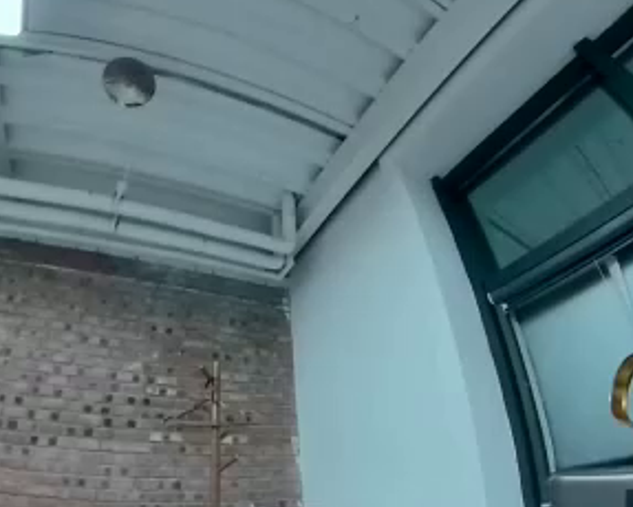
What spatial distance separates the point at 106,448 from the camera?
1.13 m

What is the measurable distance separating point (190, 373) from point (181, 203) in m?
1.04

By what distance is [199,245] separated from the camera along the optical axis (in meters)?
1.76

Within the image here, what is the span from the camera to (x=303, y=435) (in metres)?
1.63

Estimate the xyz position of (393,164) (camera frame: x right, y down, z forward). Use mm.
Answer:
(365, -430, 1632)

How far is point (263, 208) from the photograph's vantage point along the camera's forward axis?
218.3 centimetres

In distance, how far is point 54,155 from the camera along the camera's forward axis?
5.186 feet

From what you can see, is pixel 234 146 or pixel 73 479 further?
pixel 234 146

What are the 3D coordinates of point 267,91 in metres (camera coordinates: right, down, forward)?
(-0.213, -0.776, 1.583)

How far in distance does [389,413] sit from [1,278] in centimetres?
201.6

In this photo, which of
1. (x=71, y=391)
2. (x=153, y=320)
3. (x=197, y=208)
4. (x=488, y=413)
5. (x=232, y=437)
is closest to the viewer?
(x=488, y=413)

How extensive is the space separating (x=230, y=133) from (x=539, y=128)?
150.3 cm

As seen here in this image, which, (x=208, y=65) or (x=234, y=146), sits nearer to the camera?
(x=208, y=65)

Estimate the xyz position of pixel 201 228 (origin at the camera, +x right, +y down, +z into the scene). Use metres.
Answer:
(-0.574, -0.145, 1.664)

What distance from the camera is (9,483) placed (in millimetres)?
813

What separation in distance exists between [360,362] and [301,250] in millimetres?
1016

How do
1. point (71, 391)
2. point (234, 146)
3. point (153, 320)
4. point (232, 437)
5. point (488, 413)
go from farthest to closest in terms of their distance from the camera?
point (234, 146)
point (153, 320)
point (232, 437)
point (71, 391)
point (488, 413)

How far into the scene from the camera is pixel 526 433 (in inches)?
38.00

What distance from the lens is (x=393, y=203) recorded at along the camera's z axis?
1.56 m

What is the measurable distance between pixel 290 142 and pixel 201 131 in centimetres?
46.1

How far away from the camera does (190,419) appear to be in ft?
4.66

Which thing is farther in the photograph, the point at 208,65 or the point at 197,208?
the point at 197,208

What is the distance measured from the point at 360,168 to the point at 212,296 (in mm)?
1101
